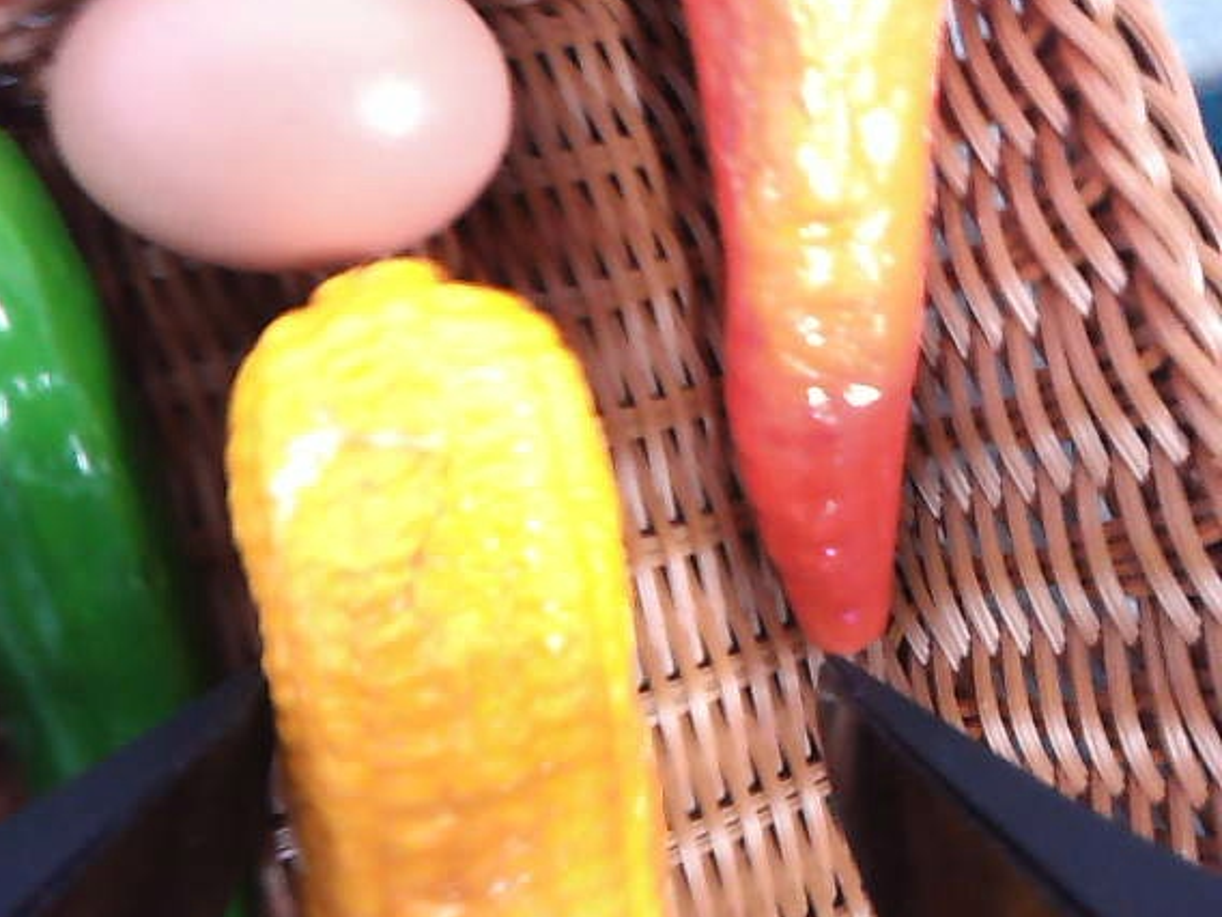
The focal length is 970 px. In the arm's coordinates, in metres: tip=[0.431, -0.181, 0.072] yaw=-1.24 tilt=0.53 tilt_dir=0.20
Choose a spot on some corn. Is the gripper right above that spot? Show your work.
Corn: pixel (437, 649)
Going straight down, the gripper lands at: (557, 688)
Offset right in the image: about -0.015 m
Offset up in the image: about 0.005 m
Image right, in the arm's axes = (cos(yaw), sin(yaw)) = (cos(-1.24), sin(-1.24)) = (0.325, -0.946)
Image up, in the arm's axes = (-sin(yaw), cos(yaw)) = (0.946, 0.325)
Move = offset right * image right + offset up * image up = -0.015 * (0.325, -0.946) + 0.005 * (0.946, 0.325) = (0.000, 0.016) m
New position = tip + move = (0.431, -0.181) + (0.000, 0.016) = (0.431, -0.165) m
Distance to move = sqrt(0.000^2 + 0.016^2) = 0.016 m
Lined up (within 0.02 m)? 0.016 < 0.02, so yes
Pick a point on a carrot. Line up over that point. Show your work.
Carrot: pixel (814, 259)
Going straight down, the gripper lands at: (557, 688)
Offset right in the image: about 0.034 m
Offset up in the image: about 0.055 m
Image right, in the arm's axes = (cos(yaw), sin(yaw)) = (cos(-1.24), sin(-1.24)) = (0.325, -0.946)
Image up, in the arm's axes = (-sin(yaw), cos(yaw)) = (0.946, 0.325)
Move = offset right * image right + offset up * image up = 0.034 * (0.325, -0.946) + 0.055 * (0.946, 0.325) = (0.063, -0.014) m
New position = tip + move = (0.431, -0.181) + (0.063, -0.014) = (0.494, -0.195) m
Distance to move = sqrt(0.063^2 + (-0.014)^2) = 0.065 m
Lined up already (within 0.02 m)? 0.065 >= 0.02, so no
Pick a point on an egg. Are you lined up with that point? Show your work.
Egg: pixel (278, 97)
Going straight down, the gripper lands at: (557, 688)
Offset right in the image: about -0.036 m
Offset up in the image: about 0.074 m
Image right, in the arm's axes = (cos(yaw), sin(yaw)) = (cos(-1.24), sin(-1.24)) = (0.325, -0.946)
Image up, in the arm's axes = (-sin(yaw), cos(yaw)) = (0.946, 0.325)
Move = offset right * image right + offset up * image up = -0.036 * (0.325, -0.946) + 0.074 * (0.946, 0.325) = (0.058, 0.058) m
New position = tip + move = (0.431, -0.181) + (0.058, 0.058) = (0.489, -0.123) m
Distance to move = sqrt(0.058^2 + 0.058^2) = 0.082 m
Lined up (within 0.02 m)? 0.082 >= 0.02, so no
